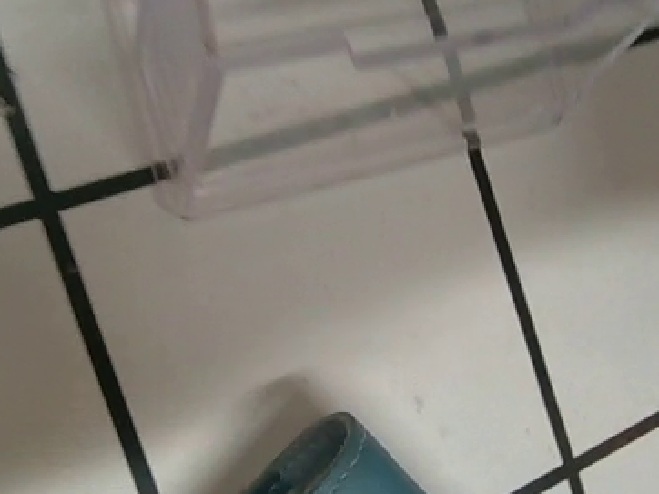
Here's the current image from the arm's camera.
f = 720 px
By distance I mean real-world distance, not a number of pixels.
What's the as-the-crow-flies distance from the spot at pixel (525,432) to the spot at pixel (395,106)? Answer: approx. 8.6 cm
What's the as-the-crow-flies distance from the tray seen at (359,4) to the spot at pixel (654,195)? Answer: approx. 9.9 cm
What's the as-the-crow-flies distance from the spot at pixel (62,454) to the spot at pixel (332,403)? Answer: approx. 5.8 cm
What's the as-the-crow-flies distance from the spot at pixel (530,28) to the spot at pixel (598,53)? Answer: approx. 2.3 cm
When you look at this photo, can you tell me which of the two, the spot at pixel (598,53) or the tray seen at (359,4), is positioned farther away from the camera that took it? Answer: the spot at pixel (598,53)
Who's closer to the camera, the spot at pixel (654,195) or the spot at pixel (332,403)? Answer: the spot at pixel (332,403)
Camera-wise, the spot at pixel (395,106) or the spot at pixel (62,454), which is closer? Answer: the spot at pixel (62,454)
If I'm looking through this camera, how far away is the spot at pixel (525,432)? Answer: approx. 17.9 cm
